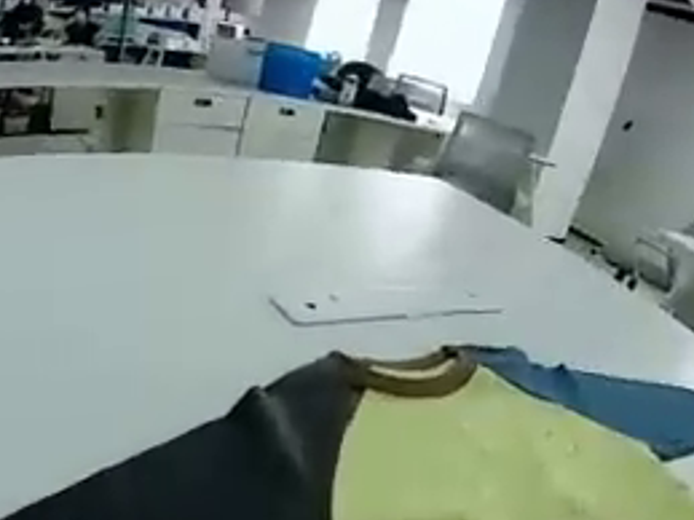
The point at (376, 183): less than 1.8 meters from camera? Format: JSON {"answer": true}
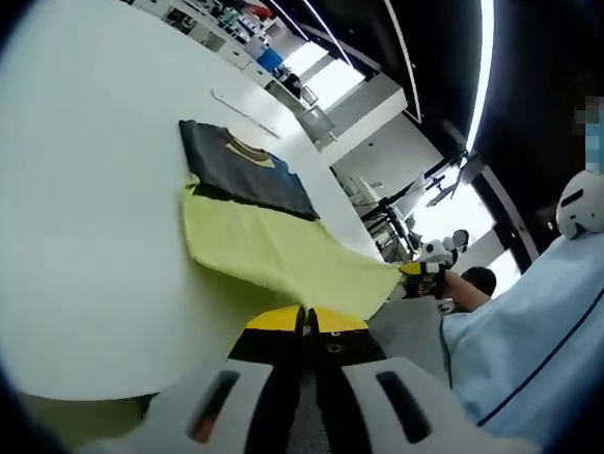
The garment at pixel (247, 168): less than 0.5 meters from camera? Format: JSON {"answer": true}
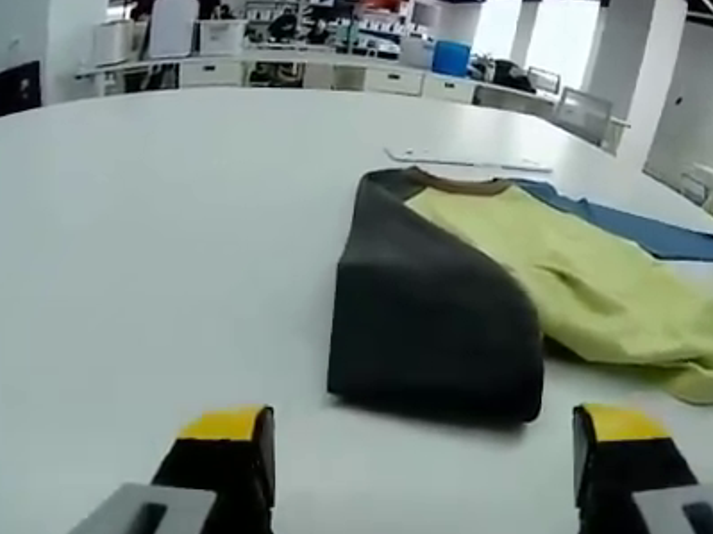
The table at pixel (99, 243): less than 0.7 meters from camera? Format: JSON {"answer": true}
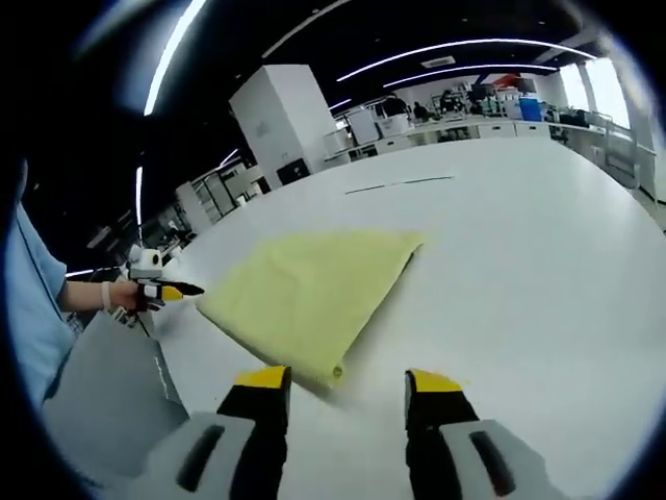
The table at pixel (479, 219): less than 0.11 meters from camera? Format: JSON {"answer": false}
